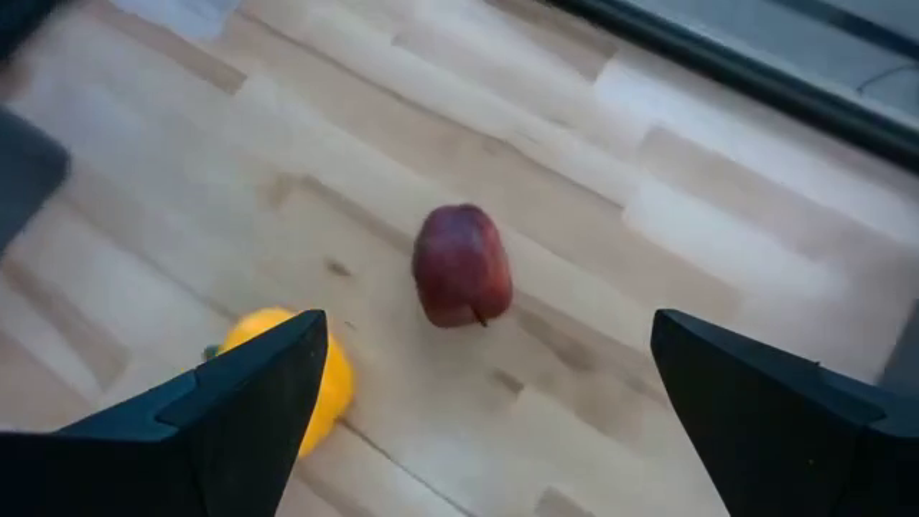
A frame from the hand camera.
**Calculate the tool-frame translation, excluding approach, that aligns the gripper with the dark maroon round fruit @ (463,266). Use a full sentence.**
The alignment correction needed for the dark maroon round fruit @ (463,266) in the gripper frame is 0.01 metres left and 0.04 metres down.

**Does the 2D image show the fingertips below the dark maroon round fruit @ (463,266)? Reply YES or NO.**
YES.

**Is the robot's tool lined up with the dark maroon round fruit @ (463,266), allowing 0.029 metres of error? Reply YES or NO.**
NO.

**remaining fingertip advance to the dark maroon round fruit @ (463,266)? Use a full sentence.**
Along the tool axis, the dark maroon round fruit @ (463,266) sits beyond the tool tip by 0.15 metres.

